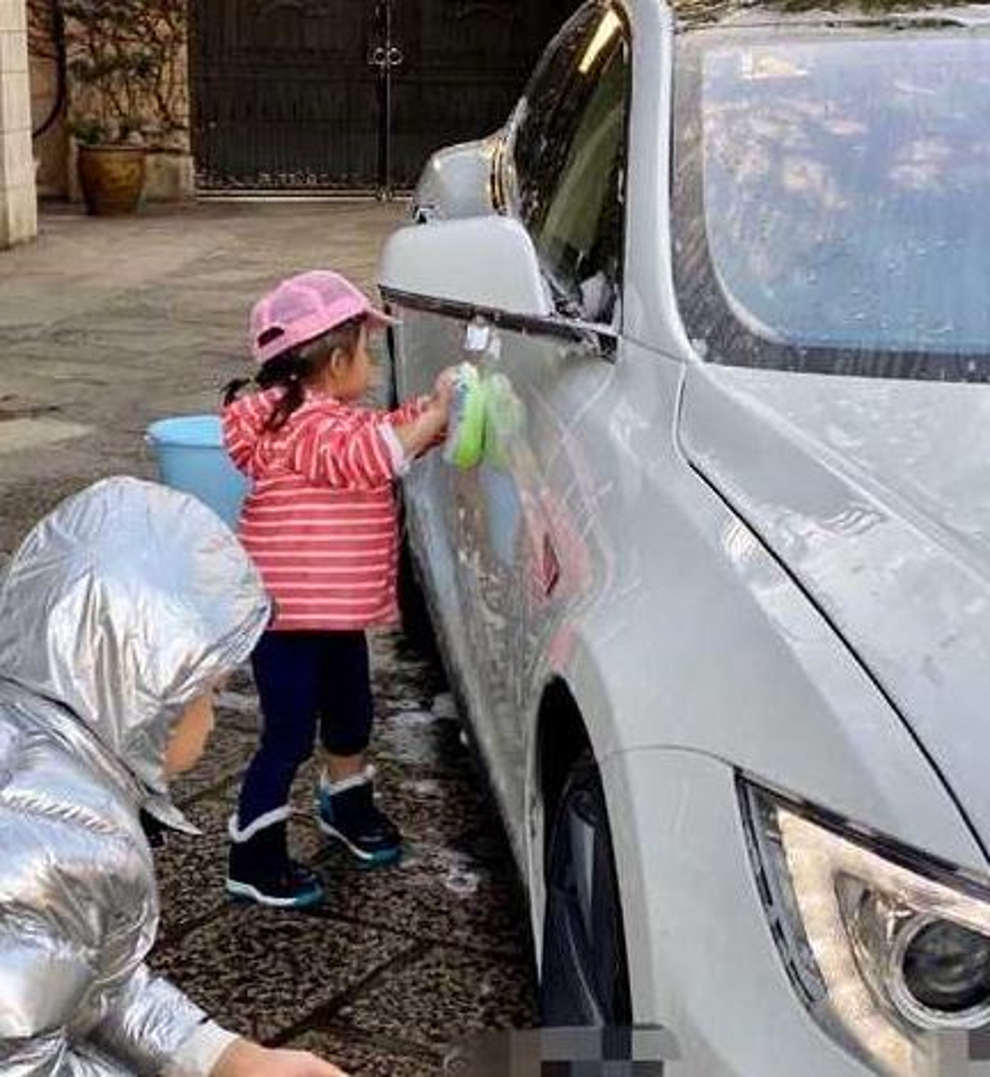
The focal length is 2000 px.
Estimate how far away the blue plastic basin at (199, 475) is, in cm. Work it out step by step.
Edges: (183, 416), (233, 529)
Real size: about 32.0 cm
Size in the image = sqrt((233 - 183)^2 + (529 - 416)^2) = 124 px
Distance from the camera = focal length * real size / size in the image = 2000 * 32.0 / 124 = 516.1 cm
